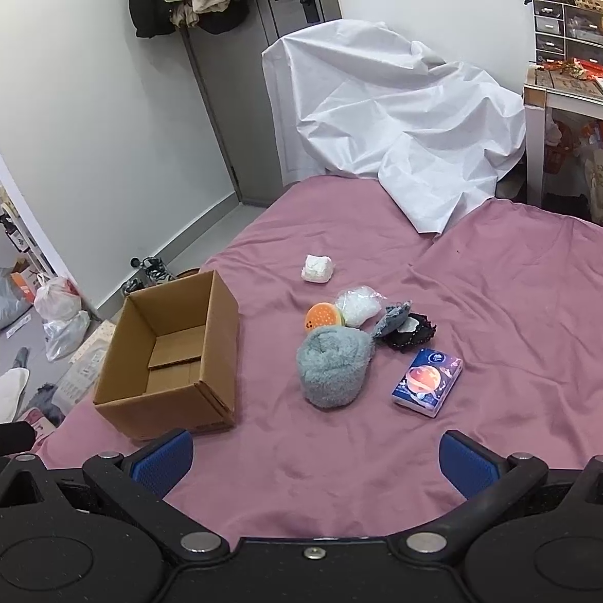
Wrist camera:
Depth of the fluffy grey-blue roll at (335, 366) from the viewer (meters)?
Around 0.393 m.
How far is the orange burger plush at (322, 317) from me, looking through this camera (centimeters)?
Its depth is about 48.3 cm.
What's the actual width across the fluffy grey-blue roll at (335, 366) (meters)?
Around 0.078 m, I'd say.
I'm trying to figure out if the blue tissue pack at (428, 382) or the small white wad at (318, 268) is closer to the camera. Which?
The blue tissue pack is closer to the camera.
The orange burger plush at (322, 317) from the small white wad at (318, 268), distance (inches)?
Somewhere around 4.6 in.
